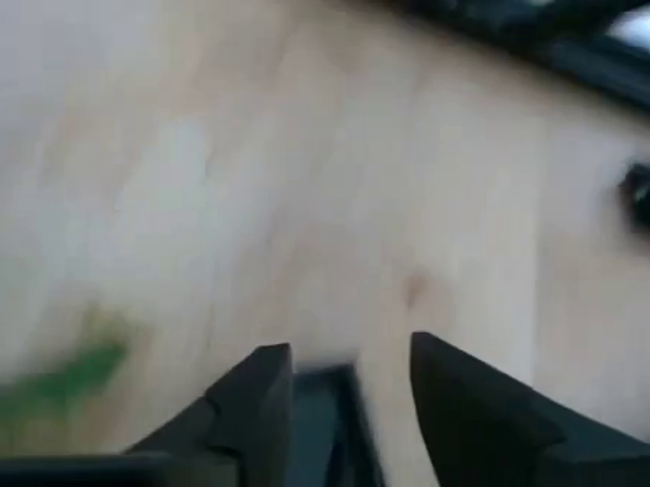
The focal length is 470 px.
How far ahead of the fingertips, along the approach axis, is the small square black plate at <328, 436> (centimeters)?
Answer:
7.3
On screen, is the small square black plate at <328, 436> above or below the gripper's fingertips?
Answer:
below
